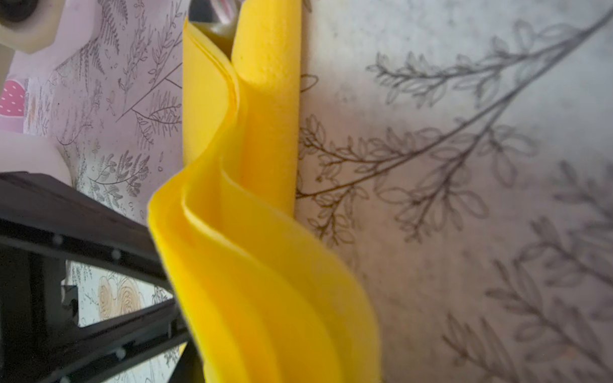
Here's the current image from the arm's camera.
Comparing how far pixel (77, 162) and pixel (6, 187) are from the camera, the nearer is pixel (6, 187).
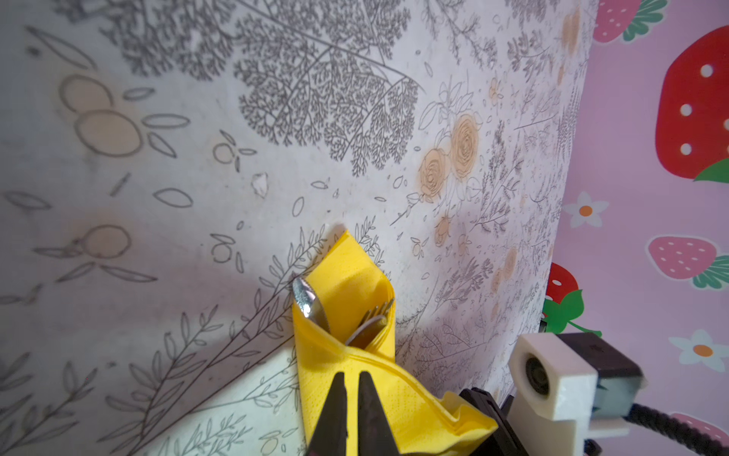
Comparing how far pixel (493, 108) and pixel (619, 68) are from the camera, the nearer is pixel (493, 108).
